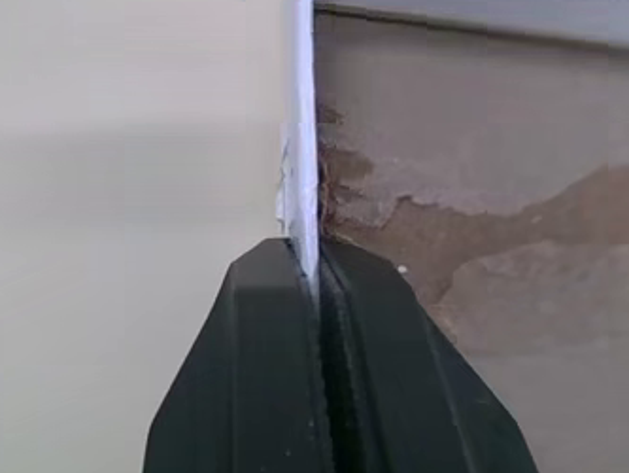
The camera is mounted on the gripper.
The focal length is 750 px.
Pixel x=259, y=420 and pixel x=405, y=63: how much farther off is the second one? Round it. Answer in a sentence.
Behind pixel x=259, y=420, at a greater camera distance, sits pixel x=405, y=63, by 5 centimetres.
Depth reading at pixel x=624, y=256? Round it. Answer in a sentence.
The distance between the lens and pixel x=624, y=256 is 13 centimetres.
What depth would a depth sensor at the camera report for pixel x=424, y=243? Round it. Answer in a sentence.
In this image, the depth of pixel x=424, y=243 is roughly 11 centimetres.
